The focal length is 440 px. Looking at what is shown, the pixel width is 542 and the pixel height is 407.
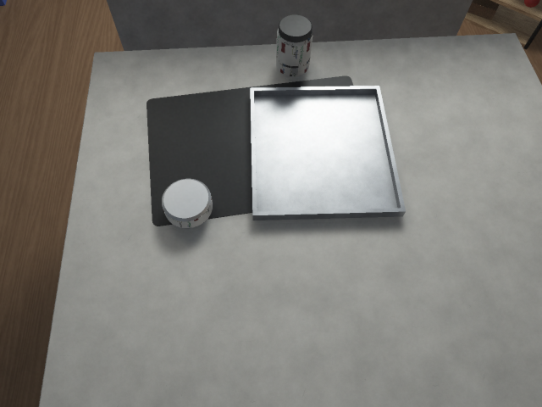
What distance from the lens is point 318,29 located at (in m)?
1.270

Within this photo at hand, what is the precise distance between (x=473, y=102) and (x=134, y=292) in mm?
766

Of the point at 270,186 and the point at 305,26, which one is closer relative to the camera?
the point at 270,186

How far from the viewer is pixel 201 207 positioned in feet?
2.468

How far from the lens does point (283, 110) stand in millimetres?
900

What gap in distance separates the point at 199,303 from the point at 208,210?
0.518 ft

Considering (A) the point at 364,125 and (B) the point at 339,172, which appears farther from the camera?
(A) the point at 364,125

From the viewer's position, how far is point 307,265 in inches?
29.25

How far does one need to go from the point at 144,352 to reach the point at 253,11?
3.037ft

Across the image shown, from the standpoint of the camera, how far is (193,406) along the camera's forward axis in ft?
2.086

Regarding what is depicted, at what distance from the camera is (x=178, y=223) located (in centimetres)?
75.3

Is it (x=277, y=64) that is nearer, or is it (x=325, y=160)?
(x=325, y=160)

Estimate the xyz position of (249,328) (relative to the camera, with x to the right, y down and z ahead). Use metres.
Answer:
(-0.034, 0.195, 0.691)

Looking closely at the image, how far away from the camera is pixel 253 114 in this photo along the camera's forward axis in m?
0.873

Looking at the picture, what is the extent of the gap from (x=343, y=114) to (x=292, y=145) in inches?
5.19

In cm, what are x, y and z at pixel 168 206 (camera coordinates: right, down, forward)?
(-17.5, 0.5, 75.2)

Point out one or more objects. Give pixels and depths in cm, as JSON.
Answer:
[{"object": "can", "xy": [187, 203], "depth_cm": 75.6}, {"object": "jar", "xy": [294, 45], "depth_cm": 87.5}, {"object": "tray", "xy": [322, 154], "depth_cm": 84.8}]

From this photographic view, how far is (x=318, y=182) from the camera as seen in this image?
817mm
